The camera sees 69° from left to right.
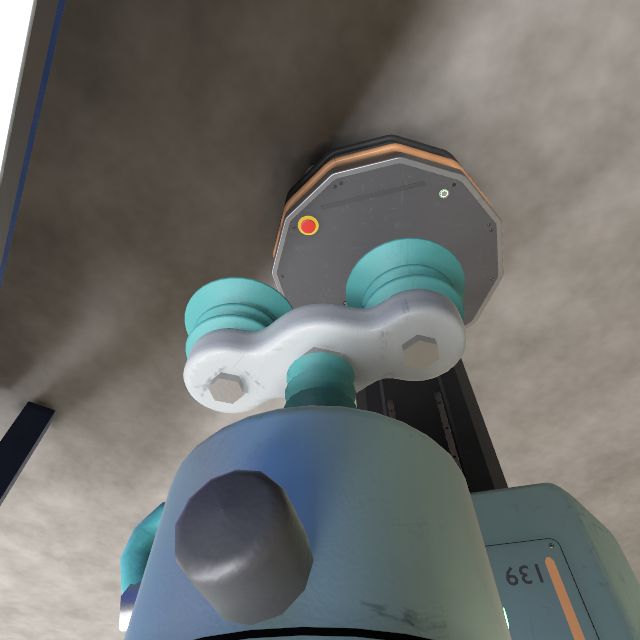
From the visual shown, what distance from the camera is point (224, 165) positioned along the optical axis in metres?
1.243

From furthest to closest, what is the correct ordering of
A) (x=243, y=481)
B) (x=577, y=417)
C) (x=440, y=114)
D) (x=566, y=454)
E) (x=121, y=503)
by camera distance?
(x=121, y=503), (x=566, y=454), (x=577, y=417), (x=440, y=114), (x=243, y=481)

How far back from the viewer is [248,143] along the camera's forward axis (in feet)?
3.969

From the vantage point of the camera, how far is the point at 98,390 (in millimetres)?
1734

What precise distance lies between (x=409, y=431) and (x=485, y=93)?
49.98 inches

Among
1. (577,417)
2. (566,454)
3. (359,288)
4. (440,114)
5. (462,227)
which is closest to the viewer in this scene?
(359,288)

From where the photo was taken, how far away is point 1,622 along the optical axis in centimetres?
291.9

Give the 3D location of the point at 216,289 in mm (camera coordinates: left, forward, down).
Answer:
(28, 128, -8)

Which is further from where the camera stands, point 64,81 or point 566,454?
point 566,454

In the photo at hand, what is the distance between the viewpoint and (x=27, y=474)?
203.4 cm

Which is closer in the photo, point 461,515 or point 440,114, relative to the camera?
point 461,515

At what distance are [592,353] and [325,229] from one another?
1119mm

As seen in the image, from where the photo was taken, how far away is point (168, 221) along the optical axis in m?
1.338

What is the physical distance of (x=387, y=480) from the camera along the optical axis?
6.0cm

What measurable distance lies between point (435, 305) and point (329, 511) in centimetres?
6.2

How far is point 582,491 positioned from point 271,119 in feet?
6.619

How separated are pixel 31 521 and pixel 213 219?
189.2 centimetres

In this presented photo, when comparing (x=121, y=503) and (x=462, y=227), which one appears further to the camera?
(x=121, y=503)

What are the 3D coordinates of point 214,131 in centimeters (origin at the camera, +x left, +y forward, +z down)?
(26.8, 119.3, -48.0)

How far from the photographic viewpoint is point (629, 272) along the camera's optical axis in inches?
56.14

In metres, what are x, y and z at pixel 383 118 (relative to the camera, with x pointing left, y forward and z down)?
(-0.159, 1.172, -0.504)

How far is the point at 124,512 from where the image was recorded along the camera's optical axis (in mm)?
2200

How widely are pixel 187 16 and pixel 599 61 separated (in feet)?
3.128
